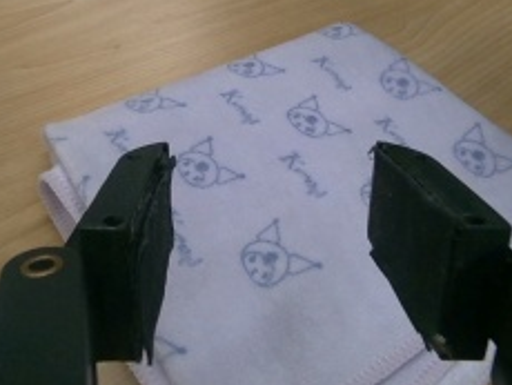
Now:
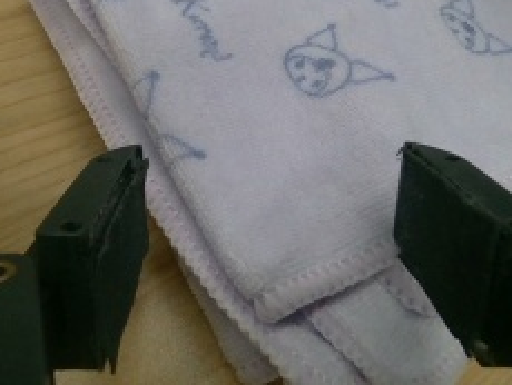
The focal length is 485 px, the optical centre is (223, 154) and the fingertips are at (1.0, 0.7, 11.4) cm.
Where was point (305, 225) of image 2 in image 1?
out of view
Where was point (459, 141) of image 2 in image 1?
[374, 312]
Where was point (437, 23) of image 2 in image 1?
[357, 203]
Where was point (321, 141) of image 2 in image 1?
[270, 325]
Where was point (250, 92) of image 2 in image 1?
[217, 289]
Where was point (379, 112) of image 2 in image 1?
[309, 299]
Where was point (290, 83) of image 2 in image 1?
[246, 276]
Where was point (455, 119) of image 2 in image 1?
[371, 290]
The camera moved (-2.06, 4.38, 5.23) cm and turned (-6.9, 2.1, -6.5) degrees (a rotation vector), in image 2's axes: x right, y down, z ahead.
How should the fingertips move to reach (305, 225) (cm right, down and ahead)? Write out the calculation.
Match in image 1: out of view, so can't triangulate
Depth by eye ≈ 11.0 cm
Right of the camera = (x - centre x) * depth / focal length = (305 - 223) * 11.0 / 485 = 1.9 cm
Down from the camera = (y - centre y) * depth / focal length = (225 - 154) * 11.0 / 485 = 1.6 cm
From the fingertips = (right, down, depth) - fingertips = (1.9, 1.6, 11.0) - (1.0, 0.7, 11.4) = (0.9, 0.9, -0.4) cm
Between the fingers? yes
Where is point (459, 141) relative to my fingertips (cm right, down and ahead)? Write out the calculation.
Match in image 1: (374, 312)
Lens distortion: small
Without the rotation = (374, 312) rotated by (6.9, -2.1, 6.5) degrees = (335, 263)
Shift in x = 335 - 459 = -124 px
Pixels from centre = 335 - 223 = 112 px
Depth = (focal length * move right - pixels from centre * move ahead) / shift = (485 * (-2.06) - 112 * 5.23) / (-124) = (-999.1 - 585.76) / (-124) = -1584.86 / (-124) = 12.8 cm
Right of the camera = (x - centre x) * depth / focal length = (459 - 223) * 12.8 / 485 = 6.2 cm
Down from the camera = (y - centre y) * depth / focal length = (141 - 154) * 12.8 / 485 = -0.3 cm
From the fingertips = (right, down, depth) - fingertips = (6.2, -0.3, 12.8) - (1.0, 0.7, 11.4) = (5.2, -1.0, 1.4) cm
Between the fingers? no
